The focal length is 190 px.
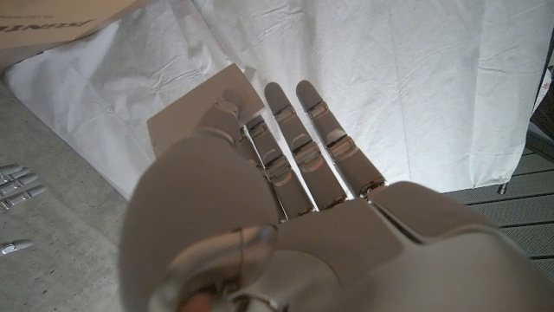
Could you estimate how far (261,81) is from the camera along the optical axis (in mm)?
619

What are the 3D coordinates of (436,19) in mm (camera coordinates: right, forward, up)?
(426, 503, 341)

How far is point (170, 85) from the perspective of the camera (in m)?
0.652

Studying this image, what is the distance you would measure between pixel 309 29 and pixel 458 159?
0.695 m

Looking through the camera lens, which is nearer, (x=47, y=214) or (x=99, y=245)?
(x=47, y=214)

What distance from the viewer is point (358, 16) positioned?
0.514 meters

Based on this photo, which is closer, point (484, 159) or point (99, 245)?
point (484, 159)

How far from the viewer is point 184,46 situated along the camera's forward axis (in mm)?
599

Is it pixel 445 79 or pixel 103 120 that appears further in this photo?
pixel 103 120

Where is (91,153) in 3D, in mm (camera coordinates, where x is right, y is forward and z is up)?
(-740, 782, 29)

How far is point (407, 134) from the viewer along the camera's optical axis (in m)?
0.675

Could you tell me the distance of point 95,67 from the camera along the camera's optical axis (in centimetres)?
64.4

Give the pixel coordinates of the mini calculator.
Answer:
(192, 113)

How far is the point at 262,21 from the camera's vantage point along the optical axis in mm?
547

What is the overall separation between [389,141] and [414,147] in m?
0.095

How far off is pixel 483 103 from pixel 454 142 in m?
0.131

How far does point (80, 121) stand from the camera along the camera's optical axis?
0.724 meters

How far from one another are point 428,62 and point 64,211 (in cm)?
132.0
